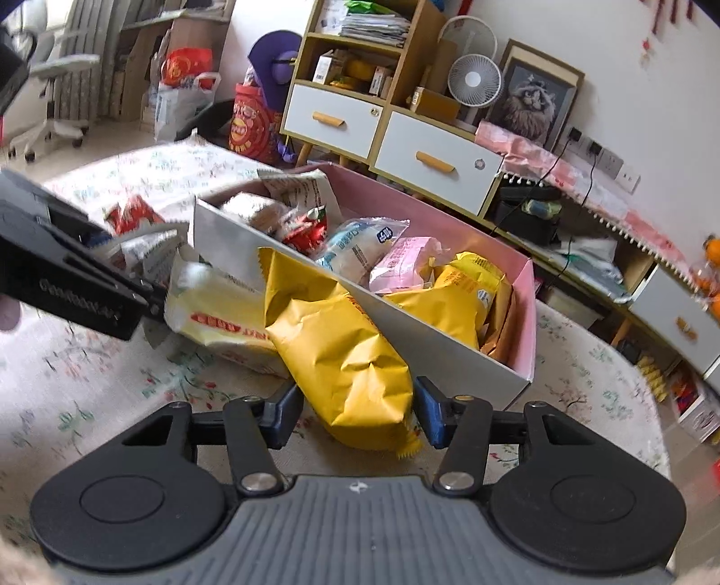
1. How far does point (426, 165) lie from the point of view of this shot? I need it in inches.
Depth: 36.2 inches.
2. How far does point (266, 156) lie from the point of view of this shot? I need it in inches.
Depth: 49.8 inches.
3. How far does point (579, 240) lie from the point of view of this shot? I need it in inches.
Depth: 32.7 inches.
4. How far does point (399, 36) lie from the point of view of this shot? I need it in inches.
Depth: 29.4 inches.
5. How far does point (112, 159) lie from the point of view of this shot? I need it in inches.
Depth: 13.8 inches.
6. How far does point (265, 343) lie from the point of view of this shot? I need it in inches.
Depth: 6.6 inches.
